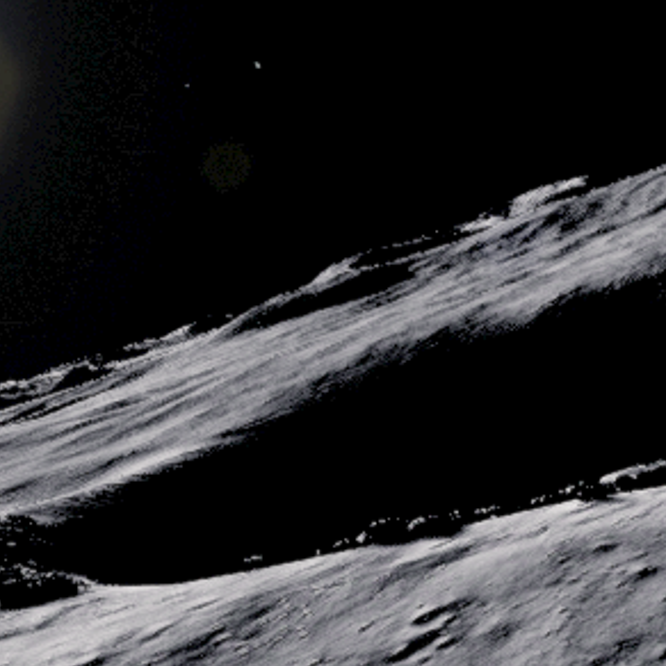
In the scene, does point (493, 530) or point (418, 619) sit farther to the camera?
point (493, 530)

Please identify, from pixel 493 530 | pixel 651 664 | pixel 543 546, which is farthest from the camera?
pixel 493 530

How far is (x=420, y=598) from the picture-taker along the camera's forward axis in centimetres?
1710

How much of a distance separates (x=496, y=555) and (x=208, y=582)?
10342 millimetres

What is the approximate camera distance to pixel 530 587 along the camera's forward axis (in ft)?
51.9

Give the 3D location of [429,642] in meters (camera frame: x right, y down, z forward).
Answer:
(1.87, 5.61, 15.14)

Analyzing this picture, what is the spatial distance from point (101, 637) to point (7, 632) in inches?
224

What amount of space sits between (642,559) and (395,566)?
20.7ft

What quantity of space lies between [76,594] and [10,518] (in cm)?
3603

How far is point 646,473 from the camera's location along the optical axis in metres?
21.2

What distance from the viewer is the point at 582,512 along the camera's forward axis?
64.1ft

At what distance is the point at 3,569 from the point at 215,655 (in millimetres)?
29963

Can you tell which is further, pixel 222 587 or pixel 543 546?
pixel 222 587

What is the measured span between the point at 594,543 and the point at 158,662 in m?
10.3

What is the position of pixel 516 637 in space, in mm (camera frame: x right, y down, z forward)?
(3306, 5208, 14208)

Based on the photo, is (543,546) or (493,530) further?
(493,530)

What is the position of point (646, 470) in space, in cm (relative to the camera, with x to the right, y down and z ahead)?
(880, 360, 2127)

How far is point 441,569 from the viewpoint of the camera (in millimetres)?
18215

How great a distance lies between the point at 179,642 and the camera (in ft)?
63.8

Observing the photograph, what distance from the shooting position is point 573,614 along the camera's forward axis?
1429cm

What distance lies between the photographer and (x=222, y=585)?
77.9ft

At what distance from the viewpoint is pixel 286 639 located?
57.3 ft

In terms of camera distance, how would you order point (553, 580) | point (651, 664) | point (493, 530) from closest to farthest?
point (651, 664), point (553, 580), point (493, 530)
